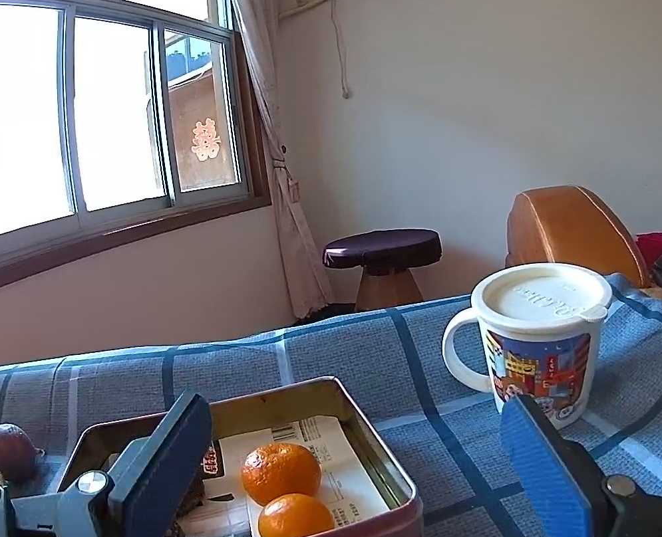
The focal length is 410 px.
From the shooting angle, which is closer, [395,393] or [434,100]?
[395,393]

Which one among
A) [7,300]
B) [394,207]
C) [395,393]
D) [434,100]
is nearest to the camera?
[395,393]

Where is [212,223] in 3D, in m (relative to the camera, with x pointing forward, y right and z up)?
(1.921, -0.575, 0.220)

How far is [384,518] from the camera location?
0.151 meters

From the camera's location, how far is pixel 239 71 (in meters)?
2.150

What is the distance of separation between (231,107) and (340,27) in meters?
0.873

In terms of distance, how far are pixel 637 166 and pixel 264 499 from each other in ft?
8.268

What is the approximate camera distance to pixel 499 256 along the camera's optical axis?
227.5 centimetres

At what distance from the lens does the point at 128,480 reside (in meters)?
0.071

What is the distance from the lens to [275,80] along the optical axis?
7.235 feet

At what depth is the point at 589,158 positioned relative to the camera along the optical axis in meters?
1.927

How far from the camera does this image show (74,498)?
62 millimetres

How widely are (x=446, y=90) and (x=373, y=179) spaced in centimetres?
70.7

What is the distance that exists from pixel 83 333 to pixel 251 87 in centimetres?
164.9

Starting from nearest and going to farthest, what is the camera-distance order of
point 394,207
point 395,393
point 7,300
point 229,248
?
point 395,393 < point 7,300 < point 229,248 < point 394,207

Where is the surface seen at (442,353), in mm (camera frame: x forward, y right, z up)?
(299, 85, -64)

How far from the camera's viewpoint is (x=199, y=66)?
1977 mm

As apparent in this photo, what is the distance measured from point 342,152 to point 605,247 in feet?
5.928

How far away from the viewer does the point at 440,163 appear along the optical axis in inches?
89.59

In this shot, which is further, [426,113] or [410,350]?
[426,113]

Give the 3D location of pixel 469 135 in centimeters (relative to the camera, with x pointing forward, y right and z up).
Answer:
(217.2, 78.7, 77.6)

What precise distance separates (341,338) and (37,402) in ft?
1.014

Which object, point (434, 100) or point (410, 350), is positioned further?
point (434, 100)
